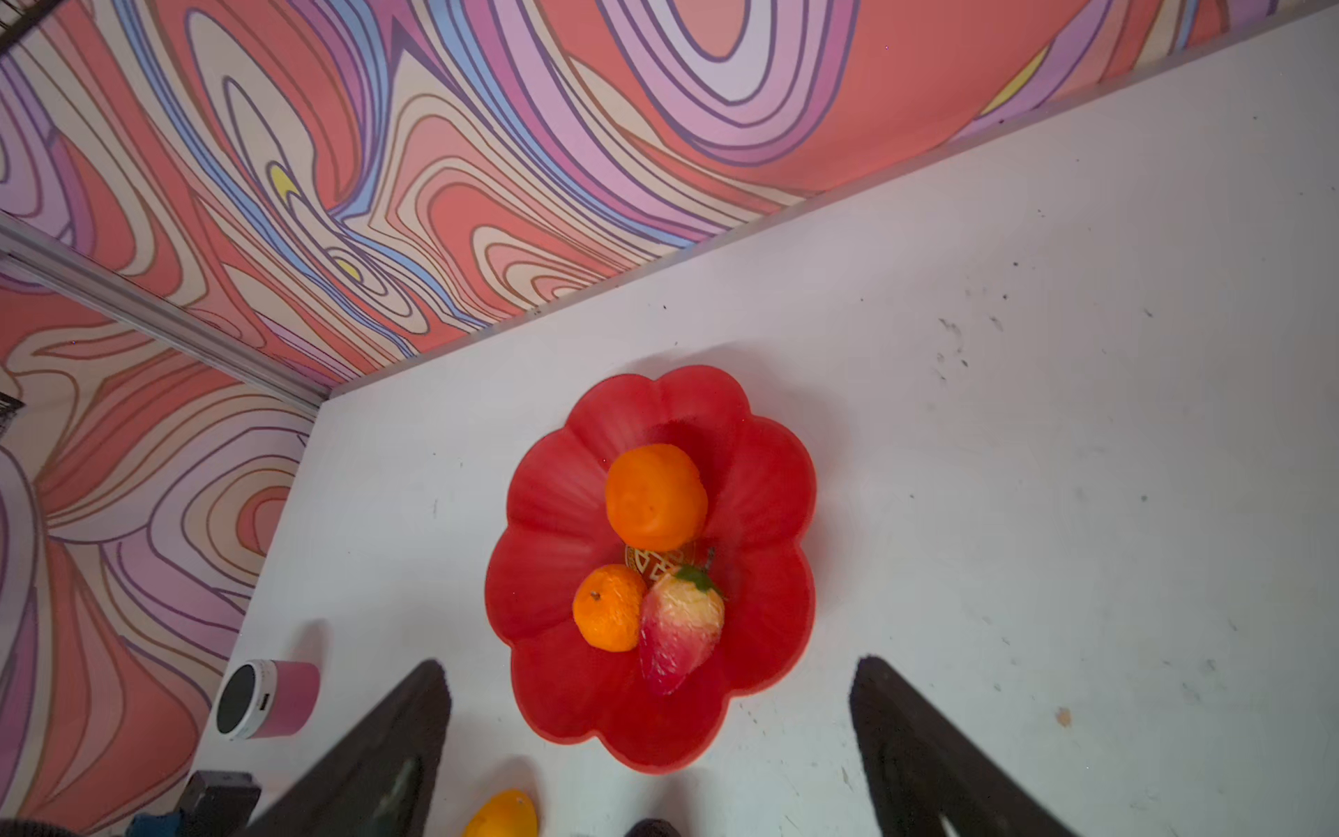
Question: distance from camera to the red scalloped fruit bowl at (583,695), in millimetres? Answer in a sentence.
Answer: From the lens, the red scalloped fruit bowl at (583,695) is about 319 mm away.

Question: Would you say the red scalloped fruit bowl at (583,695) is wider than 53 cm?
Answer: no

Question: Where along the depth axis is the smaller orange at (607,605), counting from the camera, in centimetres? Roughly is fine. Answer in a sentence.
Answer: In camera coordinates, the smaller orange at (607,605) has a depth of 33 cm.

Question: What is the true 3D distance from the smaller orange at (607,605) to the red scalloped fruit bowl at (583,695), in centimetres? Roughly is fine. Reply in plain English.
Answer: Straight-line distance, the smaller orange at (607,605) to the red scalloped fruit bowl at (583,695): 6 cm.

